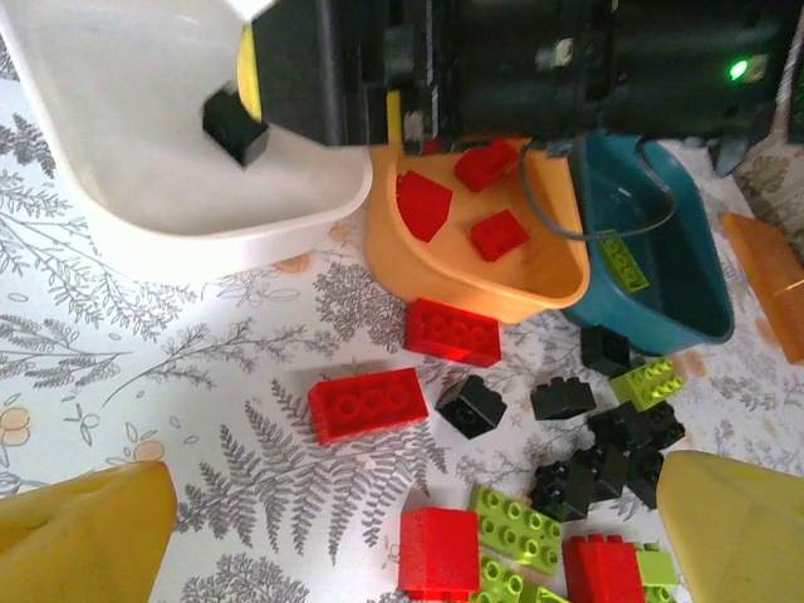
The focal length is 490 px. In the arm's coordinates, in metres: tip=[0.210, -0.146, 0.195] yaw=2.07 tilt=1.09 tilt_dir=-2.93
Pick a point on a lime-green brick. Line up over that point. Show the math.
Lime-green brick: pixel (523, 534)
Going straight down, the gripper lands at: (235, 557)
Offset right in the picture: about 0.166 m
Offset up in the picture: about 0.016 m
Picture right, in the arm's axes = (cos(yaw), sin(yaw)) = (cos(2.07), sin(2.07)) = (-0.479, 0.878)
Picture up, in the arm's axes = (-sin(yaw), cos(yaw)) = (-0.878, -0.479)
Move = offset right * picture right + offset up * picture up = 0.166 * (-0.479, 0.878) + 0.016 * (-0.878, -0.479) = (-0.094, 0.138) m
New position = tip + move = (0.210, -0.146) + (-0.094, 0.138) = (0.116, -0.008) m
Length of the move = sqrt((-0.094)^2 + 0.138^2) = 0.167 m
Already lined up (within 0.02 m)? 0.167 >= 0.02, so no
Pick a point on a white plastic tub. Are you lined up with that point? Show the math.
White plastic tub: pixel (118, 74)
Going straight down, the gripper lands at: (235, 557)
Offset right in the picture: about -0.127 m
Offset up in the picture: about 0.281 m
Picture right, in the arm's axes = (cos(yaw), sin(yaw)) = (cos(2.07), sin(2.07)) = (-0.479, 0.878)
Picture up, in the arm's axes = (-sin(yaw), cos(yaw)) = (-0.878, -0.479)
Move = offset right * picture right + offset up * picture up = -0.127 * (-0.479, 0.878) + 0.281 * (-0.878, -0.479) = (-0.186, -0.246) m
New position = tip + move = (0.210, -0.146) + (-0.186, -0.246) = (0.024, -0.392) m
Length of the move = sqrt((-0.186)^2 + (-0.246)^2) = 0.308 m
Lined up (within 0.02 m)? 0.308 >= 0.02, so no
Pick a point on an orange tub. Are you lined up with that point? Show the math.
Orange tub: pixel (543, 275)
Going straight down, the gripper lands at: (235, 557)
Offset right in the picture: about 0.197 m
Offset up in the picture: about 0.203 m
Picture right, in the arm's axes = (cos(yaw), sin(yaw)) = (cos(2.07), sin(2.07)) = (-0.479, 0.878)
Picture up, in the arm's axes = (-sin(yaw), cos(yaw)) = (-0.878, -0.479)
Move = offset right * picture right + offset up * picture up = 0.197 * (-0.479, 0.878) + 0.203 * (-0.878, -0.479) = (-0.273, 0.076) m
New position = tip + move = (0.210, -0.146) + (-0.273, 0.076) = (-0.063, -0.070) m
Length of the move = sqrt((-0.273)^2 + 0.076^2) = 0.283 m
Lined up (within 0.02 m)? 0.283 >= 0.02, so no
